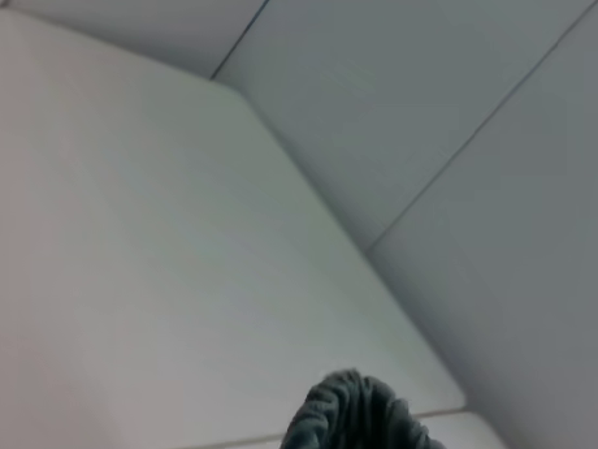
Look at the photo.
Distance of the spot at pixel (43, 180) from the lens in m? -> around 0.687 m
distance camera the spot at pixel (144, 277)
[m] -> around 0.673 m
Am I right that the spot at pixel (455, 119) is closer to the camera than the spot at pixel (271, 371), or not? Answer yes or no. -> no
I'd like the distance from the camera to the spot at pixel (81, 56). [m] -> around 0.919 m
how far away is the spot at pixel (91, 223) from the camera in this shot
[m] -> around 0.684 m
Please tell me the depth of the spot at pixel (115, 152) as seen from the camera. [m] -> around 0.800 m
